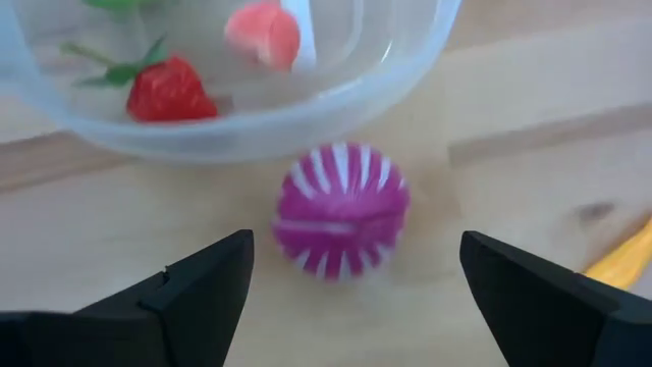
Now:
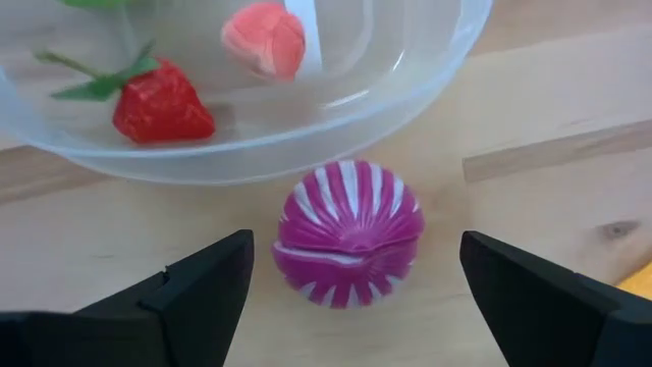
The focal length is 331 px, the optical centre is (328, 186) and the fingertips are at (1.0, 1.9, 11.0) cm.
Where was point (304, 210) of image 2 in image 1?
[299, 186]
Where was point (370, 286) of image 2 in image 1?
[360, 254]
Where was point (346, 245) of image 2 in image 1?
[337, 215]
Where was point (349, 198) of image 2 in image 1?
[340, 175]
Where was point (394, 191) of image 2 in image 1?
[381, 168]
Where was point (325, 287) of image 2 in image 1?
[319, 254]
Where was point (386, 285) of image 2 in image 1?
[376, 255]
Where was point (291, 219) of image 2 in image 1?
[288, 195]
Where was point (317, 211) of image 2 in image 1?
[311, 187]
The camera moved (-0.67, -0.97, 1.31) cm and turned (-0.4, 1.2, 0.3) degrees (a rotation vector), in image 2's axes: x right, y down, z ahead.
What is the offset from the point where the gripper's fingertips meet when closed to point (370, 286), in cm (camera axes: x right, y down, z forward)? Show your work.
In image 1: (360, 254)
Lens distortion: small
Without the rotation = (360, 254) rotated by (0.4, -1.2, -0.3) degrees = (353, 251)
Shift in y = 251 - 286 = -35 px
Pixels from centre = 251 - 186 = 65 px
Depth = (focal length * move down - pixels from centre * move ahead) / shift = (331 * (-0.97) - 65 * 1.31) / (-35) = (-321.07 - 85.15) / (-35) = -406.22 / (-35) = 11.6 cm
Right of the camera = (x - centre x) * depth / focal length = (370 - 328) * 11.6 / 331 = 1.5 cm
Down from the camera = (y - centre y) * depth / focal length = (286 - 186) * 11.6 / 331 = 3.5 cm
Offset = (right, down, depth) - fingertips = (1.5, 3.5, 11.6) - (1.0, 1.9, 11.0) = (0.5, 1.6, 0.6) cm
Would the fingertips close on that exact spot? maybe
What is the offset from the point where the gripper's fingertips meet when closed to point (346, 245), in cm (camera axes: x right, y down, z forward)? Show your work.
In image 1: (337, 215)
Lens distortion: small
Without the rotation = (337, 215) rotated by (0.4, -1.2, -0.3) degrees = (330, 213)
Shift in y = 213 - 245 = -32 px
Pixels from centre = 213 - 186 = 27 px
Depth = (focal length * move down - pixels from centre * move ahead) / shift = (331 * (-0.97) - 27 * 1.31) / (-32) = (-321.07 - 35.37) / (-32) = -356.44 / (-32) = 11.1 cm
Right of the camera = (x - centre x) * depth / focal length = (346 - 328) * 11.1 / 331 = 0.6 cm
Down from the camera = (y - centre y) * depth / focal length = (245 - 186) * 11.1 / 331 = 2.0 cm
Offset = (right, down, depth) - fingertips = (0.6, 2.0, 11.1) - (1.0, 1.9, 11.0) = (-0.4, 0.1, 0.1) cm
Would the fingertips close on that exact spot? yes
